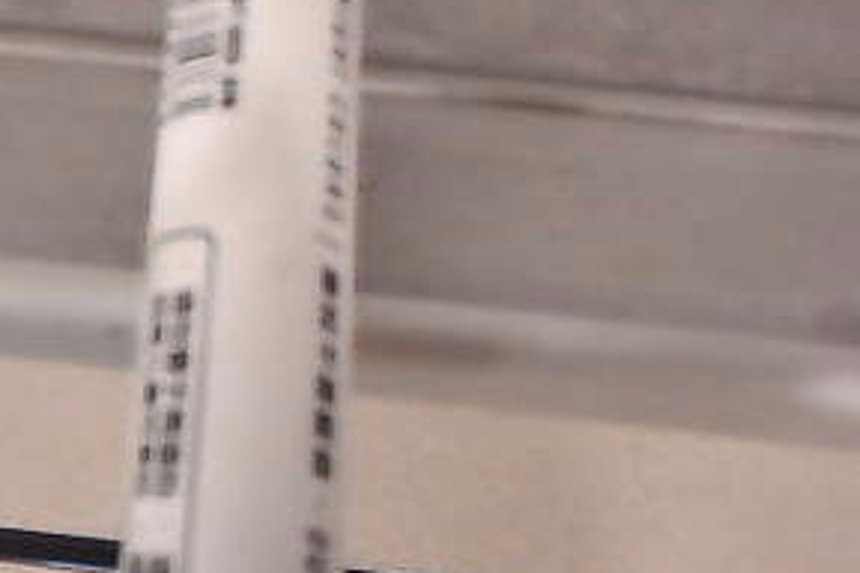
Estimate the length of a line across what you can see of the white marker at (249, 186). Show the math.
True size: about 1.4 cm
Edge pixels: (153, 185), (353, 189)
Apparent size = sqrt((353 - 153)^2 + (189 - 185)^2) = 200 px
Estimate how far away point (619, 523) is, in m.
1.04
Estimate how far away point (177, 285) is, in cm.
9.1
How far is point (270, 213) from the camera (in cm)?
9.2
